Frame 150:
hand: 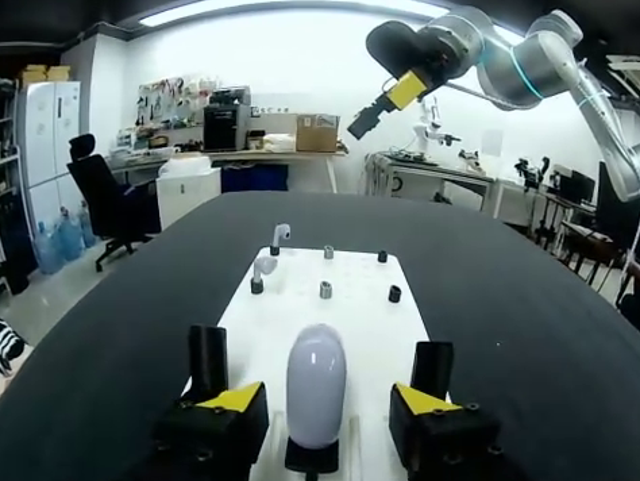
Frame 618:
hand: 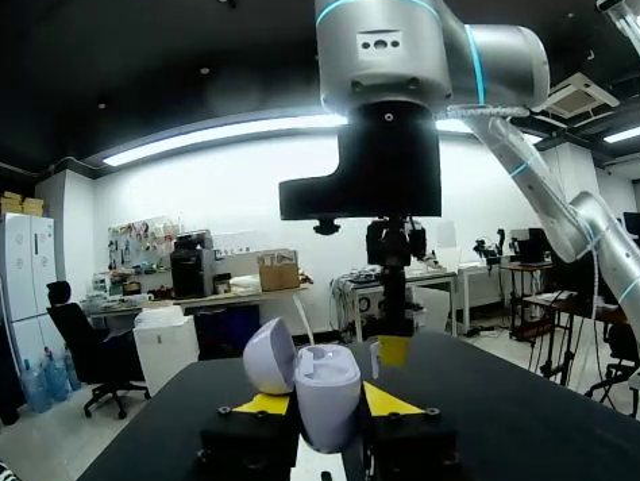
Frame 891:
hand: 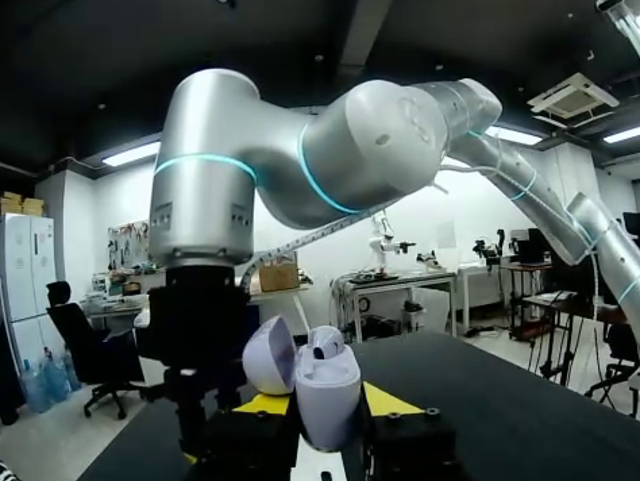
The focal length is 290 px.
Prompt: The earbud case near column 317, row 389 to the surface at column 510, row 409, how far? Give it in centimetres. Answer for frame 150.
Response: 14.4 cm.

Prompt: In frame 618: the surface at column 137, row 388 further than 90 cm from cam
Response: Yes.

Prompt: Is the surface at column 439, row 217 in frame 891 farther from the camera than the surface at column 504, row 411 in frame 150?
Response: Yes.

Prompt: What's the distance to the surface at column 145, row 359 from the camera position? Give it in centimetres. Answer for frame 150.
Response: 16.6 cm.

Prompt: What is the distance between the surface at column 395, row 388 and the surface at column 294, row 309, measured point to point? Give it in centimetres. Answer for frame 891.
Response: 271.6 cm.

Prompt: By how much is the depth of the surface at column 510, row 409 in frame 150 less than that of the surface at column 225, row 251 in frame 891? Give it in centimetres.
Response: 7.7 cm.

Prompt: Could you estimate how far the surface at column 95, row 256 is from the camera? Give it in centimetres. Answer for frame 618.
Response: 299.0 cm.

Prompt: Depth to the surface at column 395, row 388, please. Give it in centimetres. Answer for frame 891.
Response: 41.7 cm.

